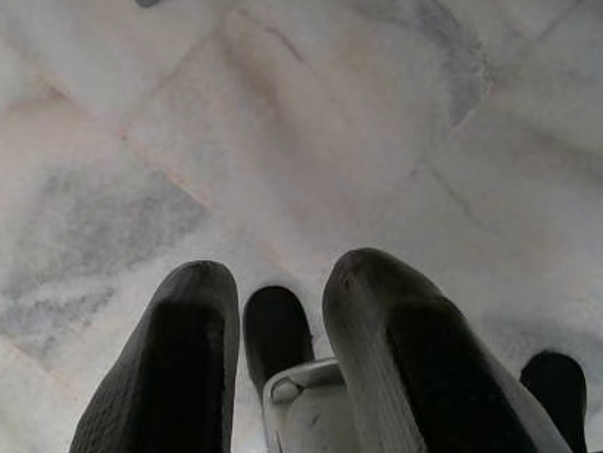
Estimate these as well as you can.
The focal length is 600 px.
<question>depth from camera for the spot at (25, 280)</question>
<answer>Approx. 630mm.</answer>
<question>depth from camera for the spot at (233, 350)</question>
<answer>Approx. 99mm.</answer>
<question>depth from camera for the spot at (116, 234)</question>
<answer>Approx. 643mm.</answer>
